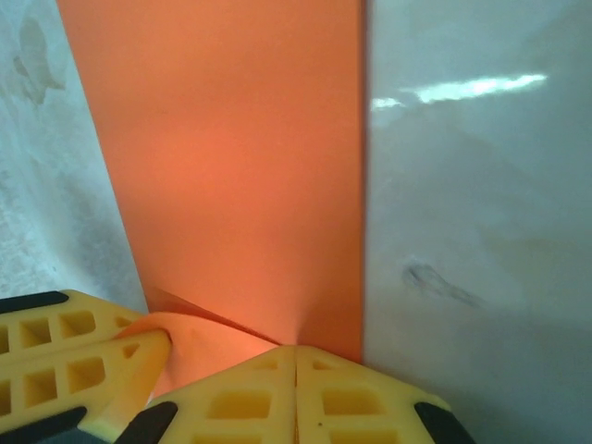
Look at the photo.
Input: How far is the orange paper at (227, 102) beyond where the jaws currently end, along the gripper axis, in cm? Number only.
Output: 1.6
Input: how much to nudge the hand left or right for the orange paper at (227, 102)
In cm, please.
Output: 1.6 left
